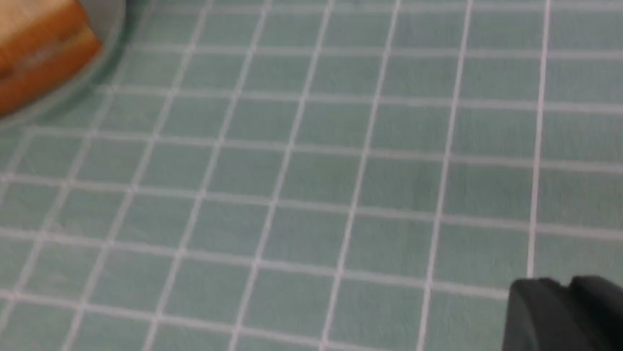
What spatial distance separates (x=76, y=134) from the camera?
455 mm

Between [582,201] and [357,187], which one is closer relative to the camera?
[582,201]

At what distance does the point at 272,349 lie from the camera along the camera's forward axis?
1.121 ft

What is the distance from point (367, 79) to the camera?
0.423 meters

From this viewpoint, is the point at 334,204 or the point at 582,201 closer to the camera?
the point at 582,201

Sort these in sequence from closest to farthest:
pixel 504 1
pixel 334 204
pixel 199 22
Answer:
pixel 334 204 < pixel 504 1 < pixel 199 22

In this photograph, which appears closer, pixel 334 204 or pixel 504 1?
pixel 334 204

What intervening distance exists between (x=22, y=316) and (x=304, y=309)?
0.172 meters

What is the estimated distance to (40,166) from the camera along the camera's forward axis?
0.447 meters

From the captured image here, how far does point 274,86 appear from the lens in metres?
0.438

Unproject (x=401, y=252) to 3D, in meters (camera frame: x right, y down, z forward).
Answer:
(0.048, 0.042, 0.354)

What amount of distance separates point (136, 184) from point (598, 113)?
0.281 m

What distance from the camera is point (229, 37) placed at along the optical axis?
0.473m

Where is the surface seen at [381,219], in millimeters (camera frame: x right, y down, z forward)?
(39, 25, 367)

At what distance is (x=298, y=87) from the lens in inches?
17.04

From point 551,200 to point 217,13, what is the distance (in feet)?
0.906

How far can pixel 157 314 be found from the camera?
1.205 ft

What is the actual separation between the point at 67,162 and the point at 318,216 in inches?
7.28

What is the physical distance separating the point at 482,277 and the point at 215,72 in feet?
0.760

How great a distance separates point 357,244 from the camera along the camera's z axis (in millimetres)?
363

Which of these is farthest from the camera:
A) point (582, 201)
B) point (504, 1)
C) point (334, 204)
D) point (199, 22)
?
point (199, 22)

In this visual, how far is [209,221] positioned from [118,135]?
105mm

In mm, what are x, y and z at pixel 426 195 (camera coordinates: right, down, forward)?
(64, 11, 370)
